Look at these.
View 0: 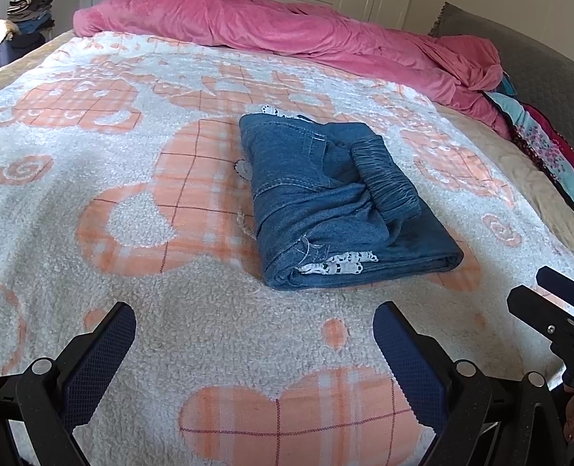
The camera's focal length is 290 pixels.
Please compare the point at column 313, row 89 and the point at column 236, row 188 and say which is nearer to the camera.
Looking at the point at column 313, row 89 and the point at column 236, row 188, the camera sits closer to the point at column 236, row 188.
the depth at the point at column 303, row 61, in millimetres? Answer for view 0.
The distance between the lens and the point at column 303, row 61 is 711 millimetres.
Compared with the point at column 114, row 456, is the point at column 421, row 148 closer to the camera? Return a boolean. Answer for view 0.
False
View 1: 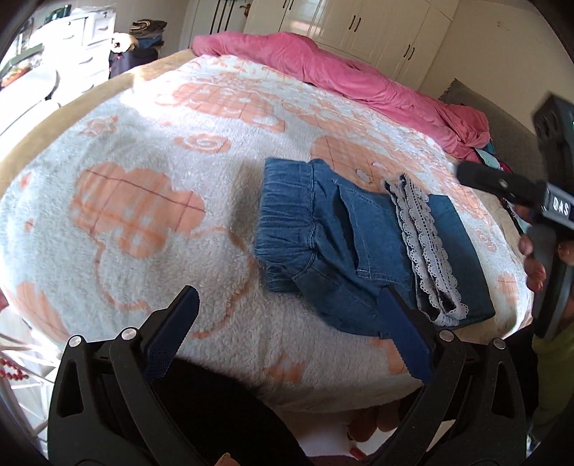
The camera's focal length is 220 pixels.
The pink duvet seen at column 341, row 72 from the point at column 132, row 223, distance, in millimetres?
Measured point to point, the pink duvet seen at column 341, row 72 and the point at column 132, row 223 are 890 millimetres apart.
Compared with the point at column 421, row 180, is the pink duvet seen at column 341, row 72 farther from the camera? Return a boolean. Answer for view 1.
True
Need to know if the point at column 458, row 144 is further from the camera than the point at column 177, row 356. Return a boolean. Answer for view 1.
True
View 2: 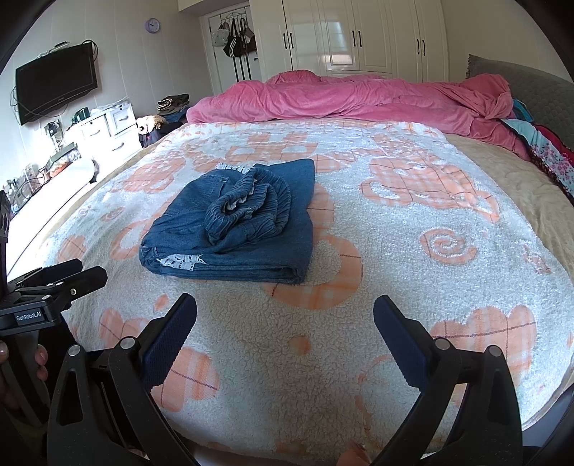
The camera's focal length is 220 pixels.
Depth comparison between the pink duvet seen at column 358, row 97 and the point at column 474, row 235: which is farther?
As for the pink duvet seen at column 358, row 97 and the point at column 474, row 235, the farther away is the pink duvet seen at column 358, row 97.
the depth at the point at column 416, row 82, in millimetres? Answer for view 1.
From the lens, the point at column 416, row 82 is about 2108 millimetres away.
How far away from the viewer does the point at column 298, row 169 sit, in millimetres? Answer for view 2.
The point at column 298, row 169 is at a depth of 326 millimetres.
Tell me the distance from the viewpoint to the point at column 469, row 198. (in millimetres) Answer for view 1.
The distance between the lens and the point at column 469, row 198 is 462 millimetres.
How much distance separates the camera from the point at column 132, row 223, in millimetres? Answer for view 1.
From the lens, the point at column 132, row 223 is about 149 millimetres away.
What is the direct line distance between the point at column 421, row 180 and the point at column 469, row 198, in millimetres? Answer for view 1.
The segment joining the point at column 421, row 180 and the point at column 469, row 198 has a length of 235 millimetres.
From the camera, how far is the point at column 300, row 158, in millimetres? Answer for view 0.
In camera coordinates, the point at column 300, row 158 has a depth of 228 millimetres.
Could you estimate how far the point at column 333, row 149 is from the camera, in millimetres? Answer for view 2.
The photo places the point at column 333, row 149 at a depth of 439 millimetres.
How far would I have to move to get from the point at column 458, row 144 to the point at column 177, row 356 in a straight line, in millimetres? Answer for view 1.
Measured in 3D, the distance from the point at column 458, row 144 to the point at column 177, row 356 is 1348 millimetres.
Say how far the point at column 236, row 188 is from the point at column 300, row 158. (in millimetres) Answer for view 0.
The distance of the point at column 236, row 188 from the point at column 300, row 158 is about 65 millimetres.
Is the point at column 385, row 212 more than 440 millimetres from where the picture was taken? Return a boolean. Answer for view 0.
False
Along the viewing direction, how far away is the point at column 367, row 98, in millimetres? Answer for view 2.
The camera is separated from the point at column 367, row 98 by 659 millimetres.
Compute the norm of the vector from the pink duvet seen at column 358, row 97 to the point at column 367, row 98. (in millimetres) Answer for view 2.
The distance from the pink duvet seen at column 358, row 97 to the point at column 367, row 98 is 32 millimetres.
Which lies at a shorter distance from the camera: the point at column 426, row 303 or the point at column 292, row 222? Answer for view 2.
Comparing the point at column 426, row 303 with the point at column 292, row 222, the nearer to the camera is the point at column 426, row 303.
